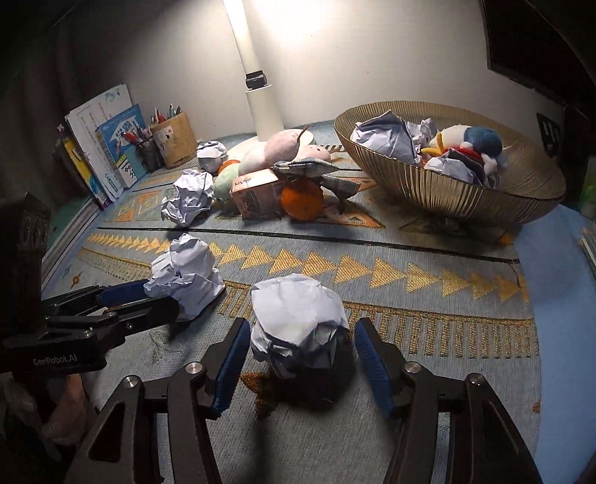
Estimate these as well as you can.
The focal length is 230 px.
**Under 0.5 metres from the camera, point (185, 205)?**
yep

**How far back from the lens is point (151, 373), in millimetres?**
roughly 139 millimetres

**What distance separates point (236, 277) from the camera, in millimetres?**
roughly 188 millimetres

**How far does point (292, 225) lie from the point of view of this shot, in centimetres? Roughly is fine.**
roughly 22 centimetres

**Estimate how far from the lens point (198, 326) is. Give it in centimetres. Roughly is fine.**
roughly 16 centimetres

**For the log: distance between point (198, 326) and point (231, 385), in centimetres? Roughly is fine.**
roughly 10 centimetres

